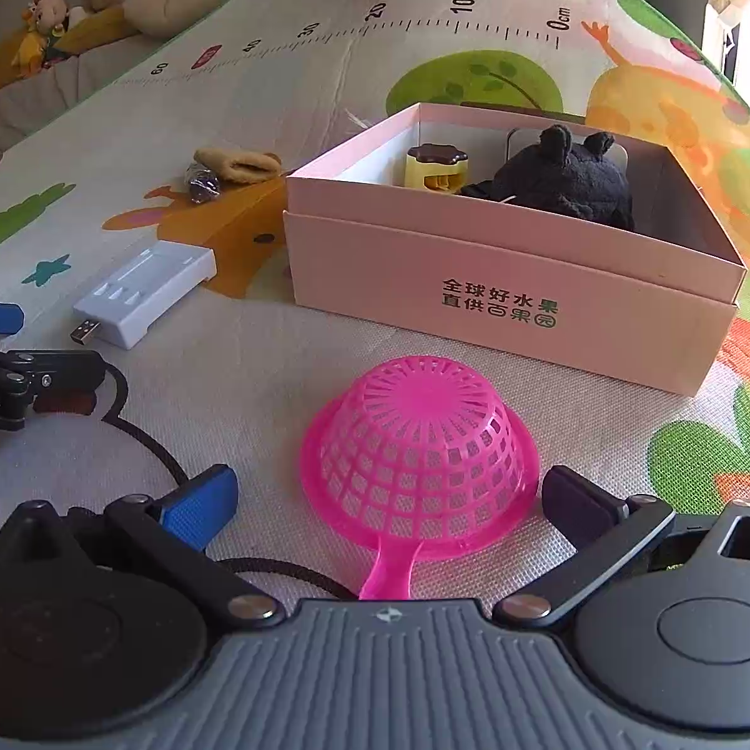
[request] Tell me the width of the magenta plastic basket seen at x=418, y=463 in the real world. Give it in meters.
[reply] About 0.062m across.
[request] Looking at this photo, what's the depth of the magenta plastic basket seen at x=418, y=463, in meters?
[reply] About 0.116m from the camera.
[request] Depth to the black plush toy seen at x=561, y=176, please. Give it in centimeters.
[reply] 22.4cm, roughly.
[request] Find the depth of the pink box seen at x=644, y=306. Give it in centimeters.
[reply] Somewhere near 16.3cm.
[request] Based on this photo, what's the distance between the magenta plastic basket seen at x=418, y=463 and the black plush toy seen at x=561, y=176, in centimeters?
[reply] Roughly 18.5cm in a straight line.
